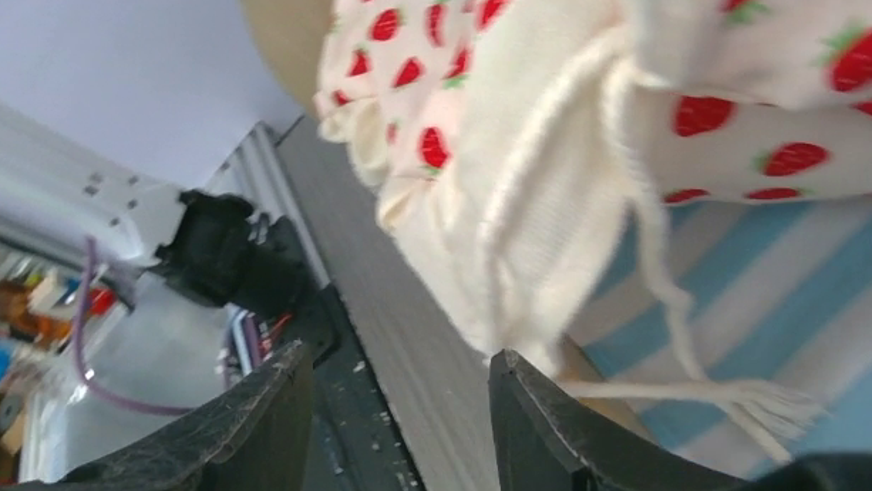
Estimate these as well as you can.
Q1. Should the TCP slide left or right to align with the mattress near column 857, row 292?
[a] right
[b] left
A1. a

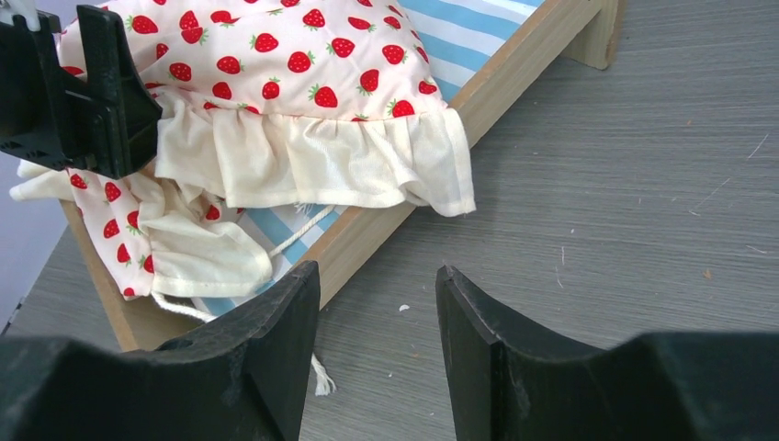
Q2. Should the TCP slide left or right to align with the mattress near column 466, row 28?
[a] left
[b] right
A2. b

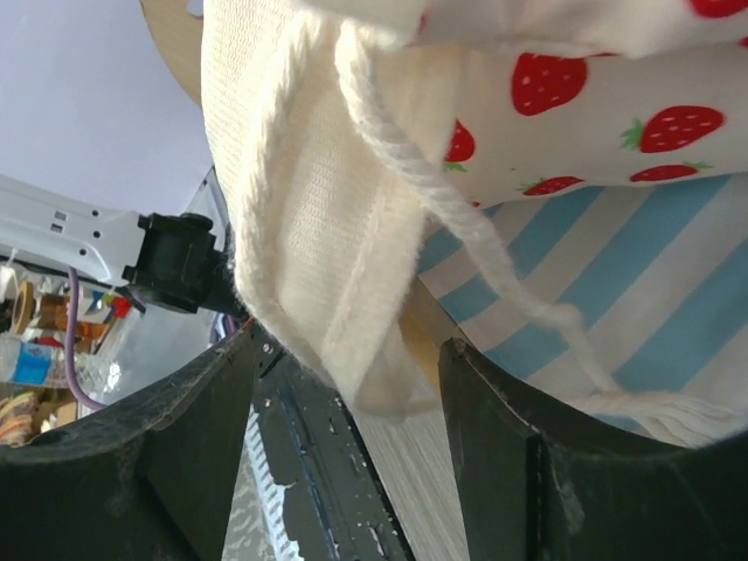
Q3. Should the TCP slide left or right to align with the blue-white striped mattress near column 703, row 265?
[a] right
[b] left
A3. a

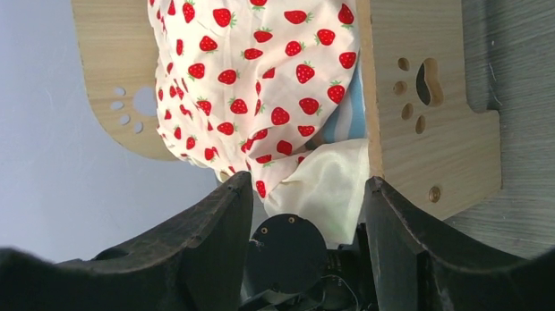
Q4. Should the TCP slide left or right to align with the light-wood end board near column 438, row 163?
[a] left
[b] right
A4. b

